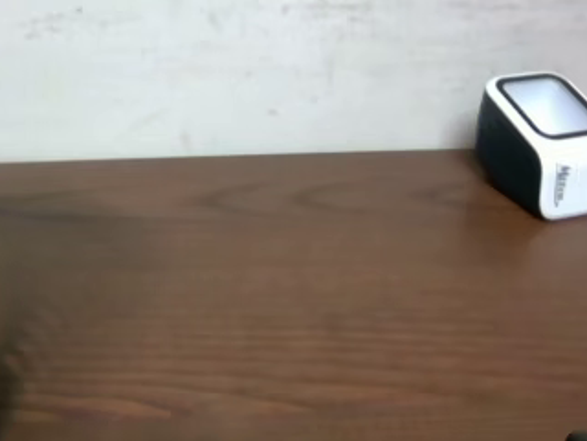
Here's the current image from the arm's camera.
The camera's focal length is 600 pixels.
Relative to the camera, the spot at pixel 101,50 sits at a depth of 56.0 cm.
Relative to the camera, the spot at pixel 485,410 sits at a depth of 31.7 cm.
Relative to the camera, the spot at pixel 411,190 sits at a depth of 54.4 cm.
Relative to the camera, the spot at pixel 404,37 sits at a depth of 56.9 cm.
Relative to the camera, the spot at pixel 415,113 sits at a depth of 60.5 cm.
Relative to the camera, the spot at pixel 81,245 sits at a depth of 45.8 cm.
